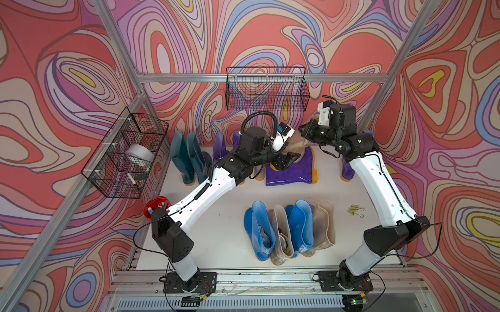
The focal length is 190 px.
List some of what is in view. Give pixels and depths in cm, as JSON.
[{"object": "teal rain boot yellow sole", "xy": [181, 159], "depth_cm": 83.4}, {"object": "grey tape roll in basket", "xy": [136, 153], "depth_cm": 74.5}, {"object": "red round object", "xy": [153, 203], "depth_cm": 82.3}, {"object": "yellow paper clips", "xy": [351, 210], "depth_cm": 93.5}, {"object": "aluminium base rail", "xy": [267, 291], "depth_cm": 74.0}]
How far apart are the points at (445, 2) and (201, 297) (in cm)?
137.1
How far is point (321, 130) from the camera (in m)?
0.614
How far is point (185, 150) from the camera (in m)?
0.846
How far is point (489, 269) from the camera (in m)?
0.542
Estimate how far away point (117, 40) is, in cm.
76.9
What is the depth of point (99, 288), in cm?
69.1
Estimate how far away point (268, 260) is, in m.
0.796
